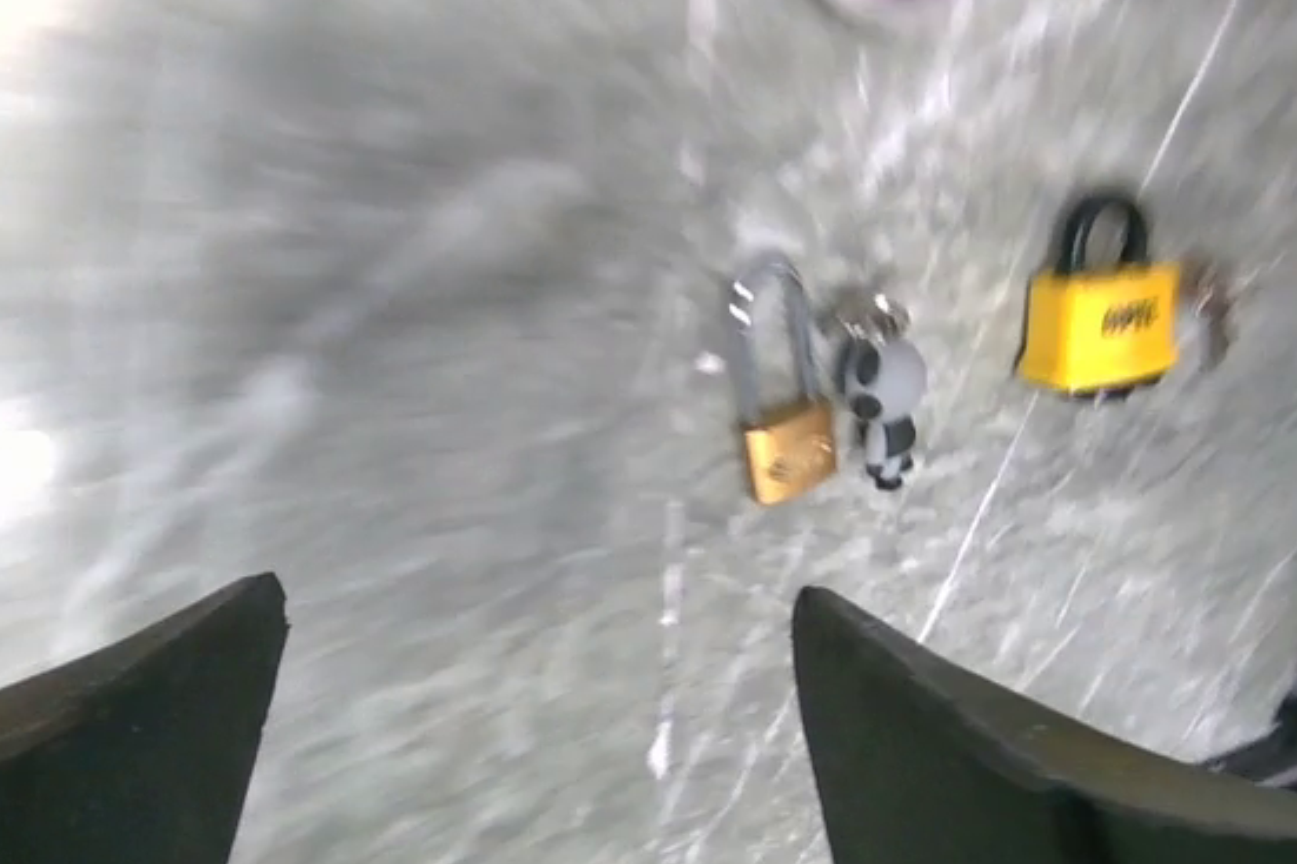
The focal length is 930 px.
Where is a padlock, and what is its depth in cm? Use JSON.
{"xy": [789, 439], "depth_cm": 28.2}
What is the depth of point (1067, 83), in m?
0.284
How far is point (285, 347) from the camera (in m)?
0.221
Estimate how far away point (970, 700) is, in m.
0.097
